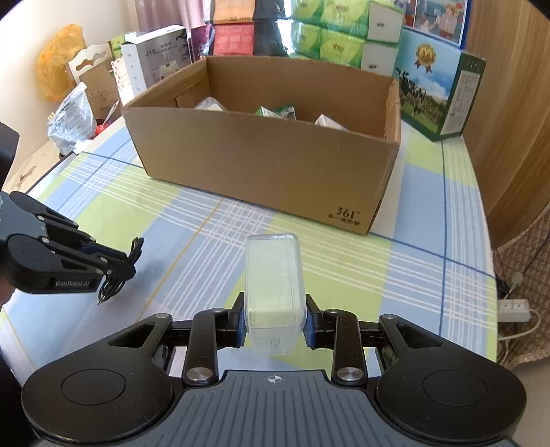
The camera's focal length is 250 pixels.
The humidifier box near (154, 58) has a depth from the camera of 44 cm.
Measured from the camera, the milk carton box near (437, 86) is 34 cm away.
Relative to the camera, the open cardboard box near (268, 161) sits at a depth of 26 cm.
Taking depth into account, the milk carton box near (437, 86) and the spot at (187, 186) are 47 cm apart.
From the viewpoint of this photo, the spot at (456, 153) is 40 cm away.
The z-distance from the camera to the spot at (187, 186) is 35 cm.
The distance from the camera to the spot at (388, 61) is 37 cm.
